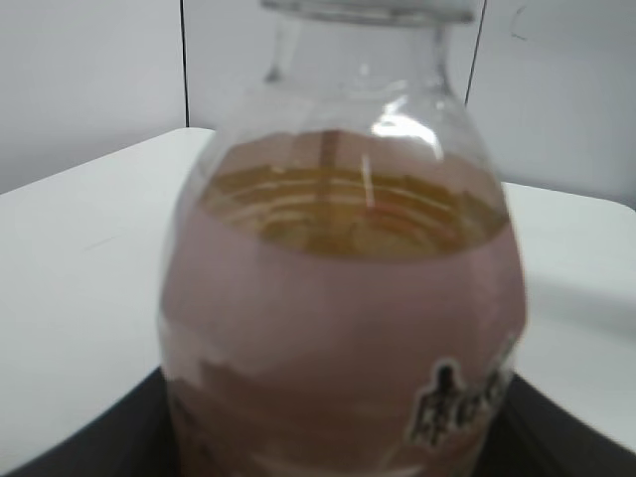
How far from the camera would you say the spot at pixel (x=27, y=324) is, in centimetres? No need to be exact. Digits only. 29
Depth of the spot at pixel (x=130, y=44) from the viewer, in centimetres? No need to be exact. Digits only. 62
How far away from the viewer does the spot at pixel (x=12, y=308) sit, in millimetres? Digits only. 307
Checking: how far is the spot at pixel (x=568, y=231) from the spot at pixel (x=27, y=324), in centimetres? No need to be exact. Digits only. 46
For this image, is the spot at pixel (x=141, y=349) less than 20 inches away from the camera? Yes
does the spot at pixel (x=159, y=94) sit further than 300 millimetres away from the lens Yes
